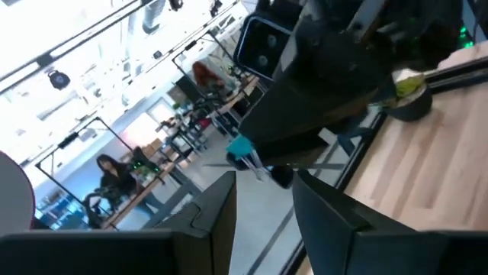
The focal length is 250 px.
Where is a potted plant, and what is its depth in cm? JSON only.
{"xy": [409, 106], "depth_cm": 54.6}
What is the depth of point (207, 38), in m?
4.591
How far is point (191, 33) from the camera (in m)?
4.600
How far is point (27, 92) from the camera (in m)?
3.511
